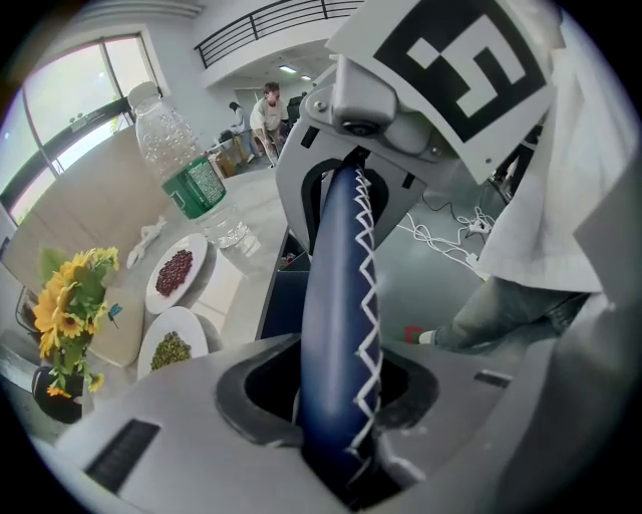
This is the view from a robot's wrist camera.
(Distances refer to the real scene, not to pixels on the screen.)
A straight line from pixel (421, 323) to pixel (363, 152) would be 100 cm long.
A straight line from pixel (199, 277) to pixel (236, 288) would be 8 cm long.
A straight line from pixel (429, 264) to pixel (428, 271) would be 6 cm long.
The camera's distance to pixel (236, 288) comes out to 16 cm.
